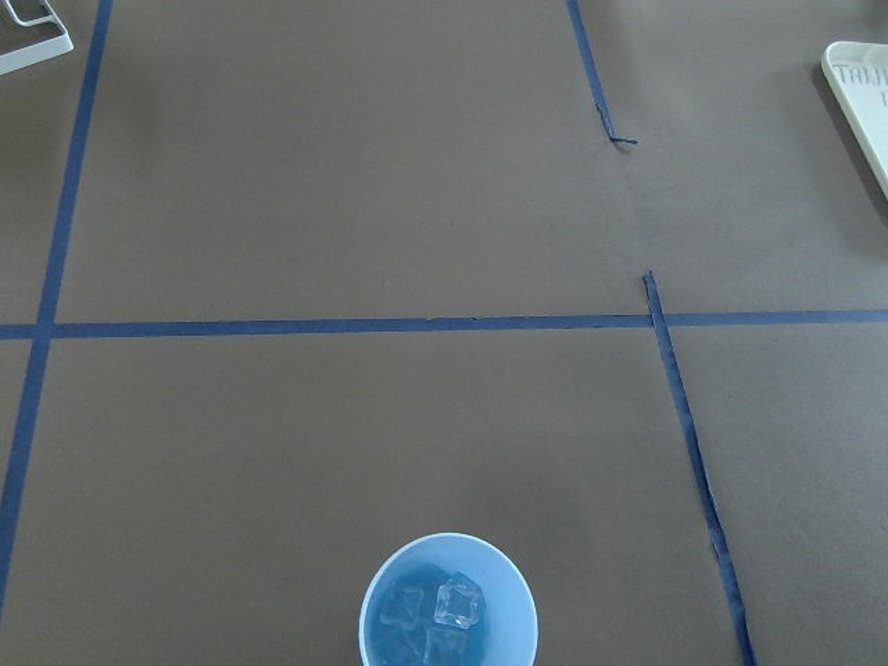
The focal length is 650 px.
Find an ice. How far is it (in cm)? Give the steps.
Location: (458, 609)
Edge pixels: (455, 627), (463, 576)
Size in the image = √((463 − 455)² + (627 − 576)²) = 52 px
Physical size ≈ 2.5 cm
Distance from the camera = focal length × physical size ÷ size in the image = 650 × 2.5 ÷ 52 = 31.2 cm
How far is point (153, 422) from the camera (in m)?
0.374
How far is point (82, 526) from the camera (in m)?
0.344
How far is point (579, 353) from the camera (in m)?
0.439
